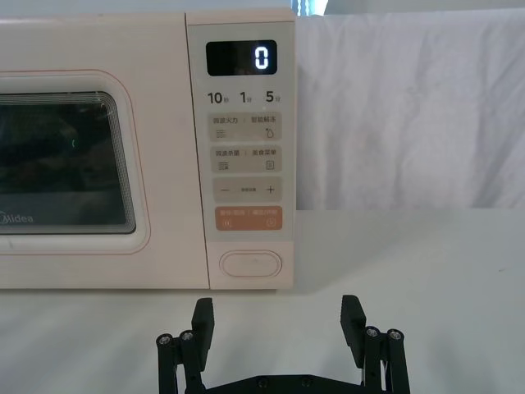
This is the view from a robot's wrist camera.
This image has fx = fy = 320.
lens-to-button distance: 29.8 centimeters.
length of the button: 5.7 centimeters.
